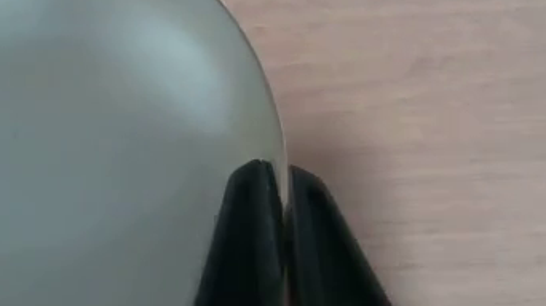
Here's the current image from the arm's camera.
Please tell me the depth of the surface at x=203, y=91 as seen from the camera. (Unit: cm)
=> I'd estimate 14.4 cm.
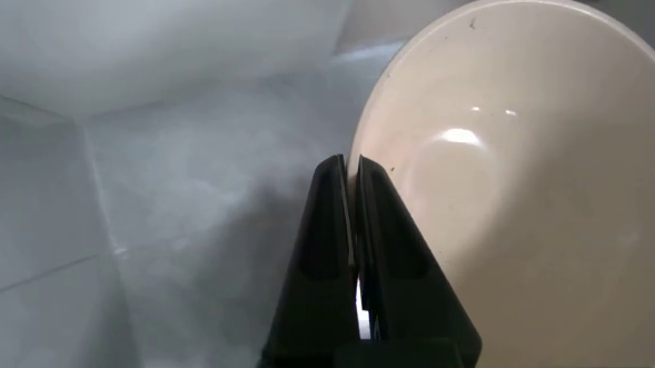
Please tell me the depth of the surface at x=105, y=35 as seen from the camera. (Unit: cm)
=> I'd estimate 33.5 cm.
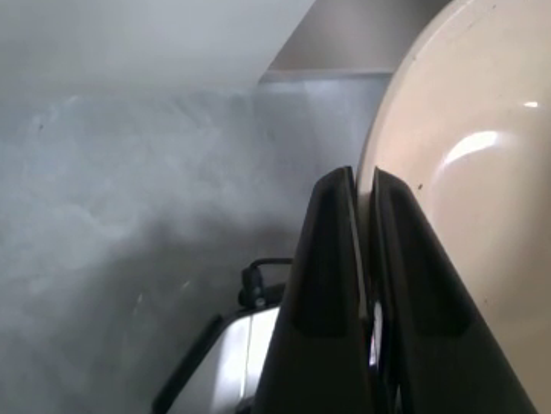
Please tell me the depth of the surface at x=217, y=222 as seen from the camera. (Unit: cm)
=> I'd estimate 81.0 cm.
